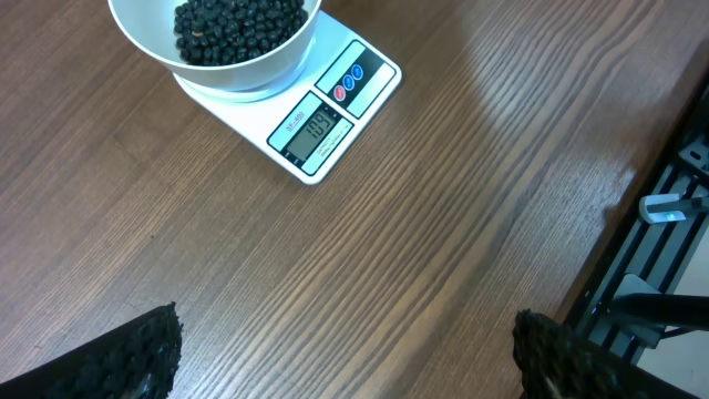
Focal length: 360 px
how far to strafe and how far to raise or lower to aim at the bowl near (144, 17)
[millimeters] 177 to the left, 79 up
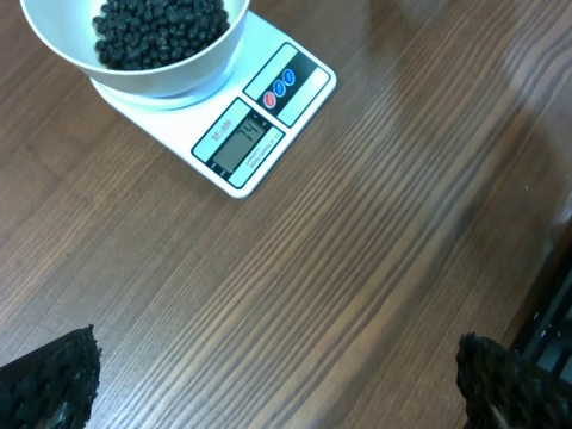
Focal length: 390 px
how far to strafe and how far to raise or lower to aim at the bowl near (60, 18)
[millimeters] 177 to the left, 79 up
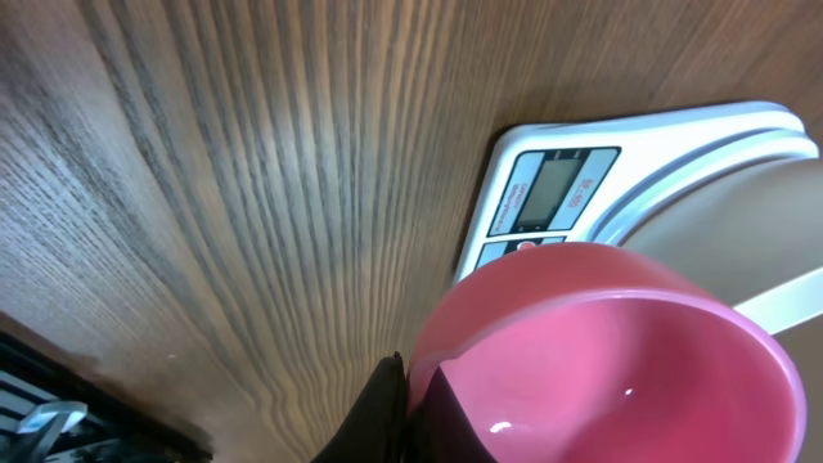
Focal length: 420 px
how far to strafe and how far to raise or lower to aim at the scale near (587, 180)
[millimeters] 92 to the right, 1 up
